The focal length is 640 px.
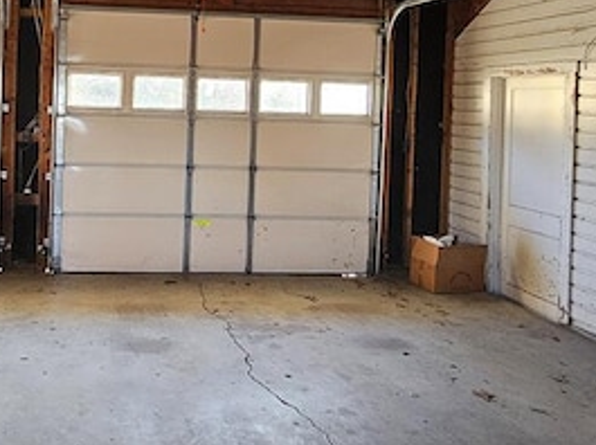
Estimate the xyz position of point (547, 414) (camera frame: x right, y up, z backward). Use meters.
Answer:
(1.22, -0.95, -3.99)

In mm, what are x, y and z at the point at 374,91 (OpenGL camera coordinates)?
(699, 1311, -6489)

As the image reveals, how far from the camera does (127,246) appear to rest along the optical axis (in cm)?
592

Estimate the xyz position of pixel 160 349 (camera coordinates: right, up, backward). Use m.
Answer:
(-0.91, -0.80, -4.22)

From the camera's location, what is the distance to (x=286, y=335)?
475 cm

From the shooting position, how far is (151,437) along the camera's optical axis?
314 cm

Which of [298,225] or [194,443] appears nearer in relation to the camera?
[194,443]

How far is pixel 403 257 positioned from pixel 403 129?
1.32 metres

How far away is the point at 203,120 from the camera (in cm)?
598

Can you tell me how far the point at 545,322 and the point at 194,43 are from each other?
143 inches

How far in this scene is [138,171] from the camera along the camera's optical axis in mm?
5836

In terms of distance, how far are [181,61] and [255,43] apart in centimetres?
75

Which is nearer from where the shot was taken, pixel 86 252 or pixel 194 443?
pixel 194 443

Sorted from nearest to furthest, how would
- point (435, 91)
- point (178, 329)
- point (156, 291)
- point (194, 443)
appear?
1. point (194, 443)
2. point (178, 329)
3. point (156, 291)
4. point (435, 91)

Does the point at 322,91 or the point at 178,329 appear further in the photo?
the point at 322,91

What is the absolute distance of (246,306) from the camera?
534 cm

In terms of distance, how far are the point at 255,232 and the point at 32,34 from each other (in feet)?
9.38

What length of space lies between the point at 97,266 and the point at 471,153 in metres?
3.65

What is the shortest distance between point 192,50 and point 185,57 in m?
0.09

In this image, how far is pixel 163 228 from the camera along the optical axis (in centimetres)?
600

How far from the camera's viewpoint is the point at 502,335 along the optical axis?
520 cm

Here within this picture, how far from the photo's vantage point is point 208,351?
4.28 meters

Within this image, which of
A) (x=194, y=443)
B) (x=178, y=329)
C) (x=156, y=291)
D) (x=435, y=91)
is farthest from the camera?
(x=435, y=91)
